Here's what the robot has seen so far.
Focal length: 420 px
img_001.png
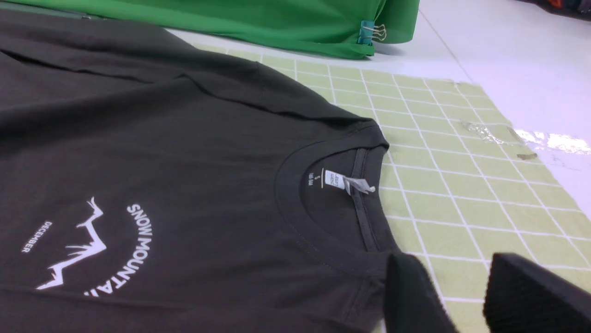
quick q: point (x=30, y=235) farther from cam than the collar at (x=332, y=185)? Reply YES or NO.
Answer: NO
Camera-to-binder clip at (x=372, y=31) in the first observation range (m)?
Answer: 0.630 m
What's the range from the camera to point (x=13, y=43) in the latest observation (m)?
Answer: 0.425 m
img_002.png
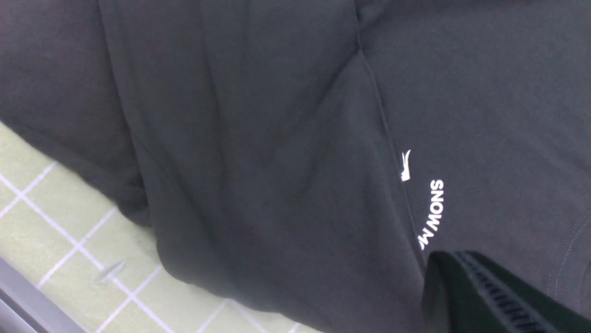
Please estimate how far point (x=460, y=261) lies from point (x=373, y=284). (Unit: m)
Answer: 0.181 m
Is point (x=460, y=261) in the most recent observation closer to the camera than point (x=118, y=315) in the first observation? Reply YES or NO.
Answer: YES
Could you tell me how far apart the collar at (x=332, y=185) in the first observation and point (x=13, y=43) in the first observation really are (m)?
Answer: 0.355 m
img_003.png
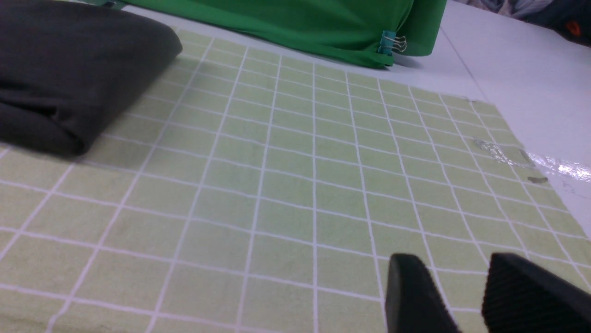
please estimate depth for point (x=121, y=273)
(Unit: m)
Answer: 0.248 m
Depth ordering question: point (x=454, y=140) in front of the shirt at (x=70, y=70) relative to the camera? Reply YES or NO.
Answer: NO
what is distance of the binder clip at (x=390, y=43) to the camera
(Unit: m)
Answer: 0.636 m
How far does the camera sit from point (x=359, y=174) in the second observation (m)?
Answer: 0.282 m
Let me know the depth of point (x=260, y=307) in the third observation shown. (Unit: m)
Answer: 0.245 m
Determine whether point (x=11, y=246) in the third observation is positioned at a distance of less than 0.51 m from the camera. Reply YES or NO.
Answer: YES
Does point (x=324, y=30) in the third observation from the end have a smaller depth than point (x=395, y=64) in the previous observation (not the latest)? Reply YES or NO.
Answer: NO
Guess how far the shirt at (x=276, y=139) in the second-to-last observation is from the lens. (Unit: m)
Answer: 0.272 m
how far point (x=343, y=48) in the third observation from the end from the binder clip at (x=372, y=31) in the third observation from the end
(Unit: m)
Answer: 0.053 m
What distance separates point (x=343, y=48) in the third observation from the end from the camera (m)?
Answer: 0.624 m
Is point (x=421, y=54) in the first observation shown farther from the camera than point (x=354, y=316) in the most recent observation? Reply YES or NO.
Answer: YES
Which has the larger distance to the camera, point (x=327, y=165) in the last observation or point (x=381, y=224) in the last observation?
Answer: point (x=327, y=165) in the last observation
